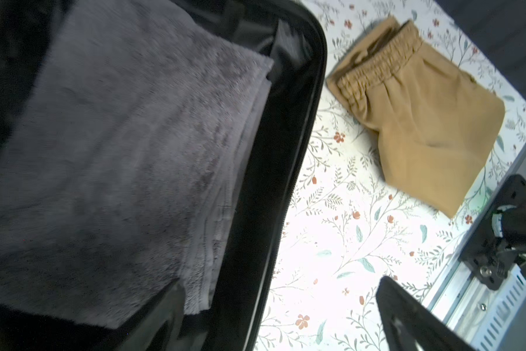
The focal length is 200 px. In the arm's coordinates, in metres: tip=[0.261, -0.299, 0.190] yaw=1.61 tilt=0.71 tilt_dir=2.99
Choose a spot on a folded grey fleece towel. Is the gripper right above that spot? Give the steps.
Folded grey fleece towel: pixel (121, 152)
Going straight down, the gripper lands at: (264, 262)
Offset right in the picture ≈ -0.145 m
Offset up in the picture ≈ 0.098 m
Picture right, in the arm's axes = (cos(yaw), sin(yaw)) = (cos(1.61), sin(1.61)) = (-0.039, 0.999)
Picture up, in the arm's axes = (-sin(yaw), cos(yaw)) = (-0.999, -0.039)
Move = offset right × picture right + offset up × picture up = -0.145 × (-0.039, 0.999) + 0.098 × (-0.999, -0.039) = (-0.092, -0.149) m
Target = tip + move = (0.261, -0.299) + (-0.092, -0.149) = (0.169, -0.448) m
Distance to move = √((-0.092)² + (-0.149)²) = 0.175 m
Lined up (within 0.02 m)? 0.175 ≥ 0.02, so no
